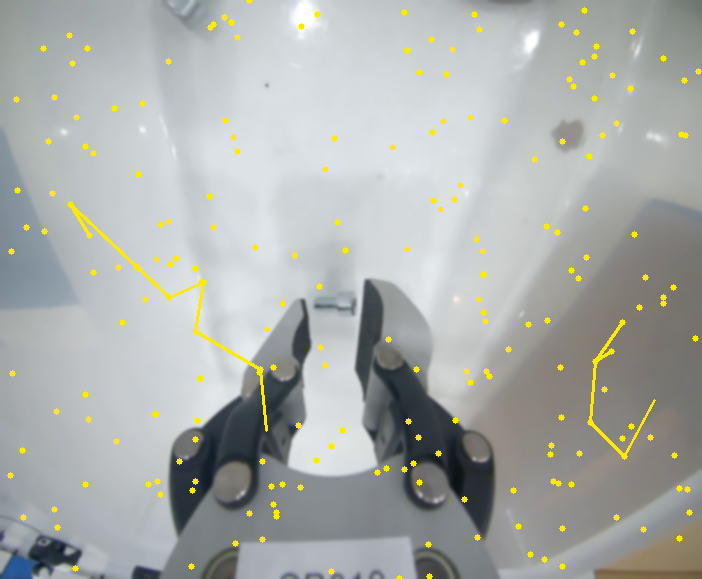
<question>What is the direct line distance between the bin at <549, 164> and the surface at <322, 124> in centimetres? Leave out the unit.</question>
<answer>10.0</answer>
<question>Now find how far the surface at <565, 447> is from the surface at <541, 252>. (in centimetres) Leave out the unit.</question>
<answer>9.2</answer>
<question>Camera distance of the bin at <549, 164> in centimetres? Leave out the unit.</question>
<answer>11.2</answer>
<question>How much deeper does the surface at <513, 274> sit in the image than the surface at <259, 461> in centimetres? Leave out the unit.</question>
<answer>7.5</answer>
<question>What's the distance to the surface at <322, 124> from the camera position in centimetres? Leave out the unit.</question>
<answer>11.1</answer>
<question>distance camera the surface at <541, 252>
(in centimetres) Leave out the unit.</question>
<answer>12.6</answer>
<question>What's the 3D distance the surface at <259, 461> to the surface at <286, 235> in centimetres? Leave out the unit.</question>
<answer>10.0</answer>
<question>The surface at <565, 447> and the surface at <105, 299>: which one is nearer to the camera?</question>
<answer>surface at <565, 447></answer>
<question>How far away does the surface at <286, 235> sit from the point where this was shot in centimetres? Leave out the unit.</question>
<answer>13.7</answer>
